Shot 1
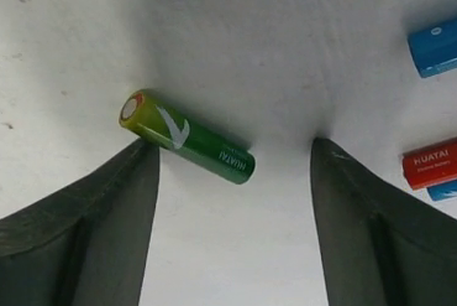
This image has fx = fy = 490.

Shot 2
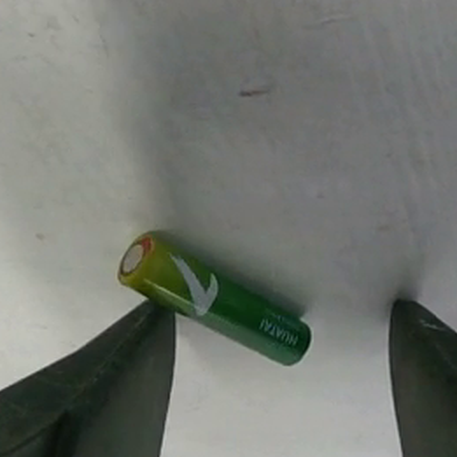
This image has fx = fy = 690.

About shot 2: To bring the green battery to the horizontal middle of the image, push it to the right.
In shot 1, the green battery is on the left.
